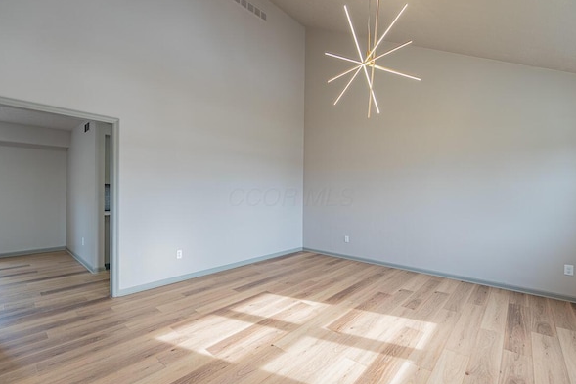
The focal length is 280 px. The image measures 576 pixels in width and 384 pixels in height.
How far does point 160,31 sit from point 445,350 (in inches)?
186

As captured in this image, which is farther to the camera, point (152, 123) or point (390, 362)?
point (152, 123)

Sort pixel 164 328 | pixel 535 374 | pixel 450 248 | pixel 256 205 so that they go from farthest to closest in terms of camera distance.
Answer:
pixel 256 205 → pixel 450 248 → pixel 164 328 → pixel 535 374

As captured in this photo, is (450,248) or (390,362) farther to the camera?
(450,248)

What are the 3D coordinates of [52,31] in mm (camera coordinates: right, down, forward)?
(-2366, -1609, 2856)

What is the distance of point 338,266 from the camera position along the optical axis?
492cm

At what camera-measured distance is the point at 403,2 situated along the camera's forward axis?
327 centimetres

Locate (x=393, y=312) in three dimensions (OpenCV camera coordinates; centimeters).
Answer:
(118, 134, 308)

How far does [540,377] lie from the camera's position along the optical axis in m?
2.02

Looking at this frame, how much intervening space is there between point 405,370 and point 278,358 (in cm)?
97

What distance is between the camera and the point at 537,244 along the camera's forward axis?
3.63 metres

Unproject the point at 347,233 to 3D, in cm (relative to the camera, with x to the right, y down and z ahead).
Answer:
(116, 80, 539)

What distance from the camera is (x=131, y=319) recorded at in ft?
9.28

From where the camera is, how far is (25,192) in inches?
226

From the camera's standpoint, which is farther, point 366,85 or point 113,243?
point 366,85

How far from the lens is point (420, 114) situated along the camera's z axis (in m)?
4.51

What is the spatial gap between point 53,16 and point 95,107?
0.91m

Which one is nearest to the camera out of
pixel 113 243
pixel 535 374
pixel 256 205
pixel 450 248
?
pixel 535 374

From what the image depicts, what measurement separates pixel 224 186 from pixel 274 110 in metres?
1.83

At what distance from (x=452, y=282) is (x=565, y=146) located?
89.0 inches

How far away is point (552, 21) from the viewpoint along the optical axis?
8.18 feet

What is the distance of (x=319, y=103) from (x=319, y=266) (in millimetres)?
3273

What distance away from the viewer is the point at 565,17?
237 cm
